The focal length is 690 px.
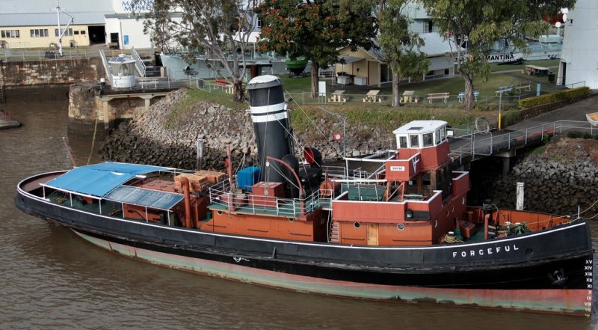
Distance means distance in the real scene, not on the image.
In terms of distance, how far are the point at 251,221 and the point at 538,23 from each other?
18597mm

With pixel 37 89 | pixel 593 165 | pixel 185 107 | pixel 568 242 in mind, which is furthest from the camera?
pixel 37 89

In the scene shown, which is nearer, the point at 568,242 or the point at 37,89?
the point at 568,242

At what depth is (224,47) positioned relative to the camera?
4494 cm

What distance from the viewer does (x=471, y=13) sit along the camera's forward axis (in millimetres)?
32656

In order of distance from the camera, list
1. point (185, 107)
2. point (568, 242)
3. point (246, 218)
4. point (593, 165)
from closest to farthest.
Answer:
point (568, 242), point (246, 218), point (593, 165), point (185, 107)

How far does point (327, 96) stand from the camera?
40.2 metres

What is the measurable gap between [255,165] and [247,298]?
1147 centimetres

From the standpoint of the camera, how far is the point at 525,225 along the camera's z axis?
20.1 metres

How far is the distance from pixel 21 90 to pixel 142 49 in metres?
11.5

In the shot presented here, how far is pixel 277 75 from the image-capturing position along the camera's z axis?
51.0 meters

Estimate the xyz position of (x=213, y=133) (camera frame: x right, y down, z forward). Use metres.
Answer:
(-4.65, -1.71, 37.56)

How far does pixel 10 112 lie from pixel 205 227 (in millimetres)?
34890

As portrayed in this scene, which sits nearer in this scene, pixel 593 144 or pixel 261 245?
pixel 261 245

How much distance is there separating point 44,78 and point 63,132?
14.4 m

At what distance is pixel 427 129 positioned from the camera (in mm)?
20609

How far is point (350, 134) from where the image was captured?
34.9 meters

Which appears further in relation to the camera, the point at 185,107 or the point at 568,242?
the point at 185,107

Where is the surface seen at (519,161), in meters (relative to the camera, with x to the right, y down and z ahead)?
(9.50, -0.16, 29.73)

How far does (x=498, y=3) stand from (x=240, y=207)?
17.2 meters

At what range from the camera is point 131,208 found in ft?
80.3

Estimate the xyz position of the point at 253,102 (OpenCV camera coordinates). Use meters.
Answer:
(-1.49, -2.01, 22.39)

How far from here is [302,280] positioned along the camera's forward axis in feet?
69.4
